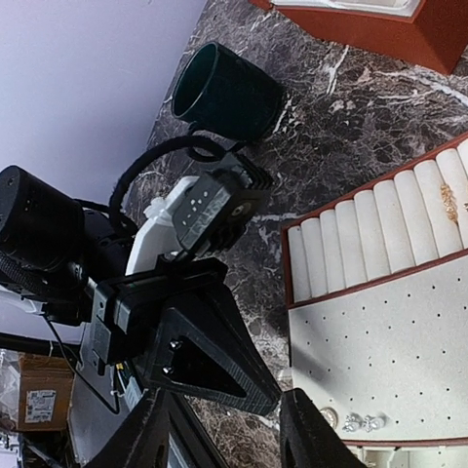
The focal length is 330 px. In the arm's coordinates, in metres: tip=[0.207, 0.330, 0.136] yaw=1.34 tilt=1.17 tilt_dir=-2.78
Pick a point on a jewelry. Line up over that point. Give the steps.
Jewelry: pixel (445, 190)
Spot straight below the gripper: (385, 380)
Error right in the picture ≈ 0.054 m
Error up in the picture ≈ 0.091 m
Picture right, in the arm's axes = (cos(yaw), sin(yaw)) = (cos(1.34), sin(1.34)) = (0.229, 0.973)
Picture up, in the arm's axes = (-sin(yaw), cos(yaw)) = (-0.973, 0.229)
Move = error right * picture right + error up * picture up = 0.054 * (0.229, 0.973) + 0.091 * (-0.973, 0.229) = (-0.076, 0.073) m
Goal = tip + move = (0.207, 0.330) + (-0.076, 0.073) = (0.131, 0.403) m
Length of the move = sqrt((-0.076)^2 + 0.073^2) = 0.105 m
Lined up before moving (within 0.02 m)? 0.105 >= 0.02, so no
